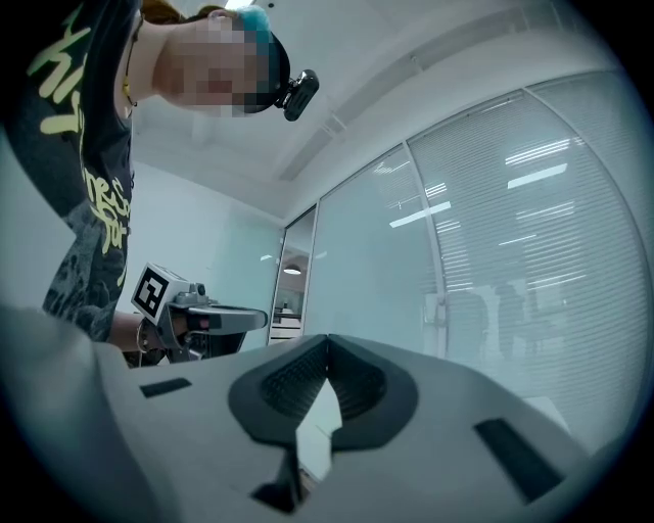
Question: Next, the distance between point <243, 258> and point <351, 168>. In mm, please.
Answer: 1591

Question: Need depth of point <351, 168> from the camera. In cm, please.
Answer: 129.9

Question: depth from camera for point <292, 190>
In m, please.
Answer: 2.424

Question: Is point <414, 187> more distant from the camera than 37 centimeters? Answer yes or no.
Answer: Yes.

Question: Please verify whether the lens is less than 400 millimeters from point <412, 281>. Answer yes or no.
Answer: No.

